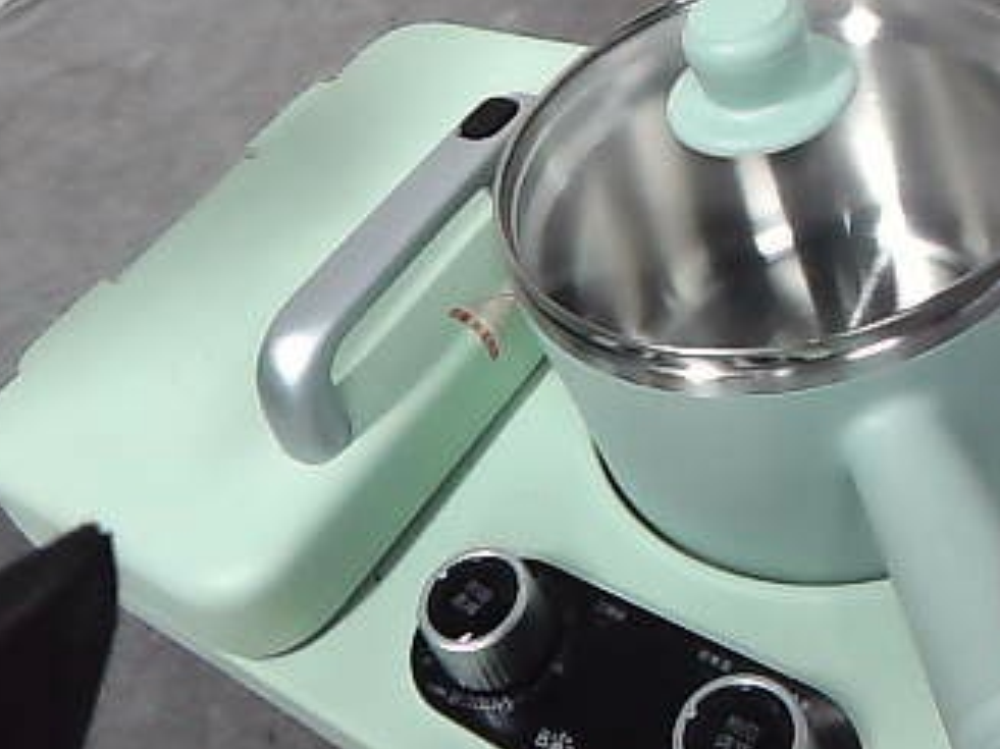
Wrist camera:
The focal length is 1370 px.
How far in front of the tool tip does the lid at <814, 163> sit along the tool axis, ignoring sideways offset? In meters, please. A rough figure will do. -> 0.23
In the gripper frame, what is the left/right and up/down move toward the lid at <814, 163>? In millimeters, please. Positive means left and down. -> (-64, 38)
